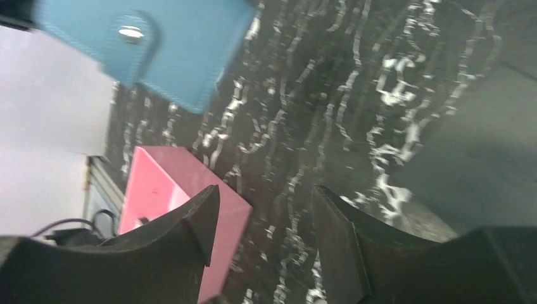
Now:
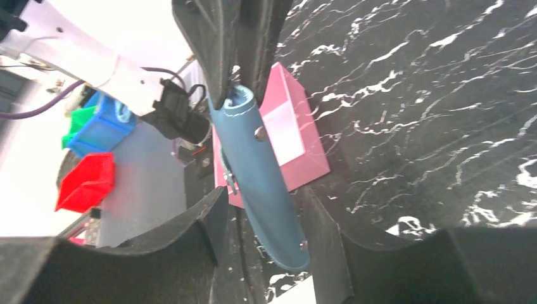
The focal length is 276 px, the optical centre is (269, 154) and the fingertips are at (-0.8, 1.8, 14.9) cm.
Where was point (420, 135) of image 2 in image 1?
[293, 120]
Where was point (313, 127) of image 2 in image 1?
[214, 176]
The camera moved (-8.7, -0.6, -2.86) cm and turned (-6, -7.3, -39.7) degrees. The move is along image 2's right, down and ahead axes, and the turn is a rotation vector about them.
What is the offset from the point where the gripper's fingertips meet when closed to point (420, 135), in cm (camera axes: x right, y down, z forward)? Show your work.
In image 1: (293, 120)
Lens distortion: small
Without the rotation = (293, 120) rotated by (6, 7.3, 39.7) degrees = (354, 128)
Disparity in x = 354 - 420 = -66 px
Pixels from centre = 354 - 269 = 85 px
Depth = (focal length * move right - pixels from centre * move ahead) / disparity = (276 * (-8.7) - 85 * (-2.86)) / (-66) = (-2401.2 - (-243.1)) / (-66) = -2158.1 / (-66) = 32.7 cm
Right of the camera ~ 18.1 cm
Down from the camera ~ -2.4 cm
From the fingertips = (right, down, depth) - fingertips = (18.1, -2.4, 32.7) - (-0.8, 1.8, 14.9) = (18.9, -4.2, 17.8) cm
Would closing now pinch that exact spot? no
